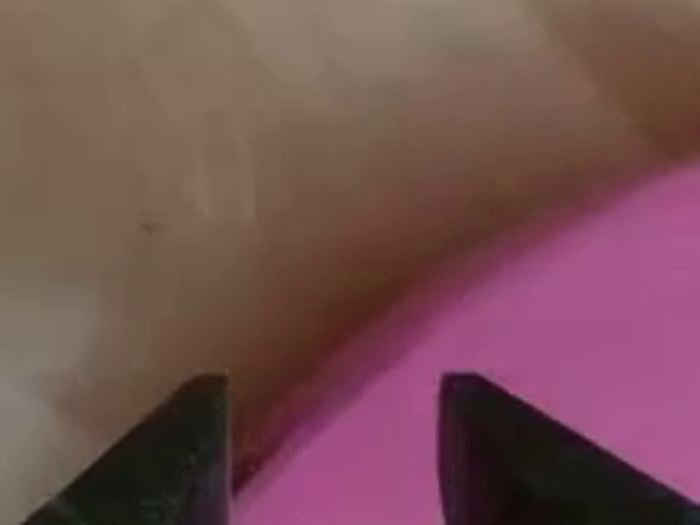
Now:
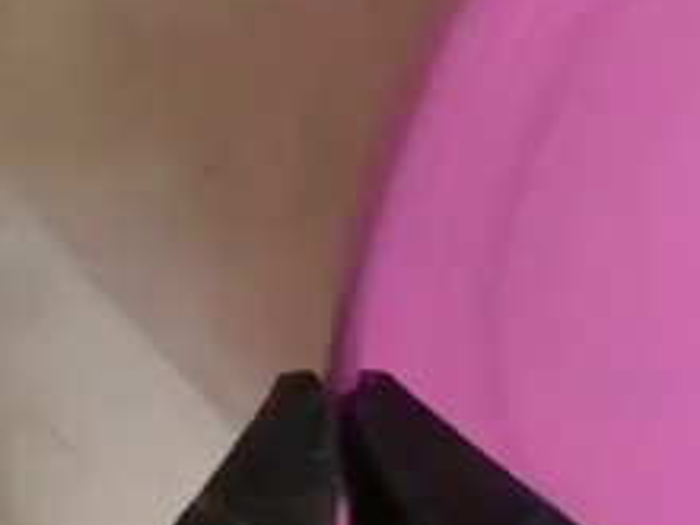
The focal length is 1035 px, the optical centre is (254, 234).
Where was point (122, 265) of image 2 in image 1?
[57, 360]
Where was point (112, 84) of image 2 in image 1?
[14, 139]
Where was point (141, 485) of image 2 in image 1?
out of view
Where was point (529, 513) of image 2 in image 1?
on the gripper
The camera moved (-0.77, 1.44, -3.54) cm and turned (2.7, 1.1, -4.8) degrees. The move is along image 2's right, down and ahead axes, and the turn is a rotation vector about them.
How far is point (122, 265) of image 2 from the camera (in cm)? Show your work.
Same point in image 1: (57, 360)
Lens distortion: small
Without the rotation = (57, 360) rotated by (-2.7, -1.1, 4.8) degrees = (23, 392)
Shift in y = 392 - 265 = 127 px
Pixels from centre = 392 - 234 = 158 px
Depth = (focal length * move down - pixels from centre * move ahead) / shift = (1035 * 1.44 - 158 * (-3.54)) / 127 = (1490.4 - (-559.32)) / 127 = 2049.72 / 127 = 16.1 cm
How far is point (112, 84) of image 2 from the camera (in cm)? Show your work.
Same point in image 1: (14, 139)
Lens distortion: small
Without the rotation = (14, 139) rotated by (-2.7, -1.1, 4.8) degrees = (1, 167)
Shift in x = 1 - 112 = -111 px
Pixels from centre = 1 - 254 = -253 px
Depth = (focal length * move right - pixels from centre * move ahead) / shift = (1035 * (-0.77) - (-253) * (-3.54)) / (-111) = (-796.95 - 895.62) / (-111) = -1692.57 / (-111) = 15.2 cm
